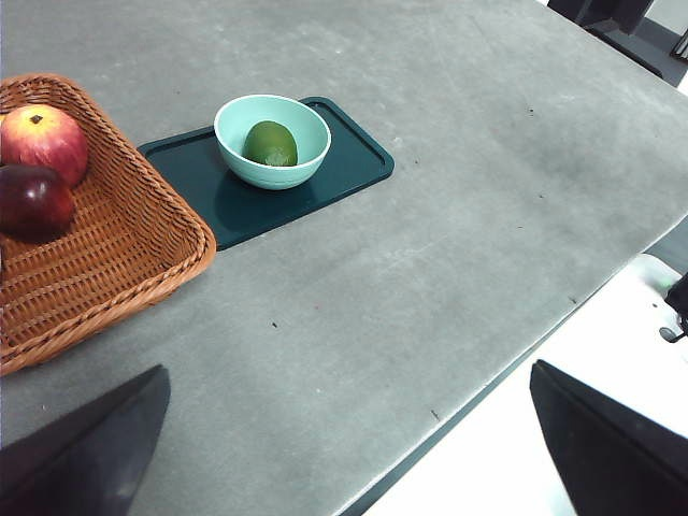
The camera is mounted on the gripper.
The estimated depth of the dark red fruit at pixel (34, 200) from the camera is 15 in.
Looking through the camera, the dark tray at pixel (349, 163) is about 23 in away.
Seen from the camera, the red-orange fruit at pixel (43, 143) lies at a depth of 16 in.
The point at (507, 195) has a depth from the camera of 24 in.
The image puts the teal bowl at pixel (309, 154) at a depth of 21 in.
